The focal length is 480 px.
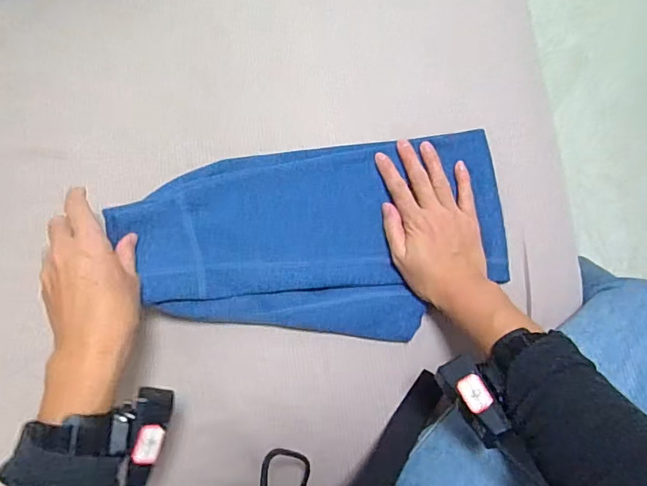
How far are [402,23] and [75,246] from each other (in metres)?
0.40

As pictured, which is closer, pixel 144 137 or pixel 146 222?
pixel 146 222

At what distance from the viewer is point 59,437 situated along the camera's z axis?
34.2 centimetres

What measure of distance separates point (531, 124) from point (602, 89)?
629 mm

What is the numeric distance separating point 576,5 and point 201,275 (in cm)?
101.9

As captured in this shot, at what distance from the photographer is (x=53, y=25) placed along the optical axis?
52.8 cm

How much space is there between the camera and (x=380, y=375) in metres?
0.50

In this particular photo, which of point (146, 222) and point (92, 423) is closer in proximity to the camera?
point (92, 423)

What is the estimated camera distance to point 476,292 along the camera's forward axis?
0.43 metres

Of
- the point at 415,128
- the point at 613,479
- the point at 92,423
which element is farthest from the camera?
the point at 415,128

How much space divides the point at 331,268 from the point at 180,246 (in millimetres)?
148

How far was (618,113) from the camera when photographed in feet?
3.16

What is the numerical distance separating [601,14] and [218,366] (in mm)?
1060

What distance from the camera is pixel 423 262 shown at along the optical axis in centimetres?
46.0

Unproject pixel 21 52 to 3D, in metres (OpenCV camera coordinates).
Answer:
(-0.329, -0.208, 0.531)

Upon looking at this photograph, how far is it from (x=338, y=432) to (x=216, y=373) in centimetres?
13.7

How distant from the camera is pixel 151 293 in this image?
0.46m

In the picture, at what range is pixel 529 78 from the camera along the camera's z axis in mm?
503

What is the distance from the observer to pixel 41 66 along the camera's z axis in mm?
535

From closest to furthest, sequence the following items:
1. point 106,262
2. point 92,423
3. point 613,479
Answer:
point 613,479 < point 92,423 < point 106,262

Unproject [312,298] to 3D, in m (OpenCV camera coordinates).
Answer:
(-0.011, 0.055, 0.478)

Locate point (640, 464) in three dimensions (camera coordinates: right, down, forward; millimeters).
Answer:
(192, 134, 289)

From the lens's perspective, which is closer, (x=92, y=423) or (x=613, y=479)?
(x=613, y=479)
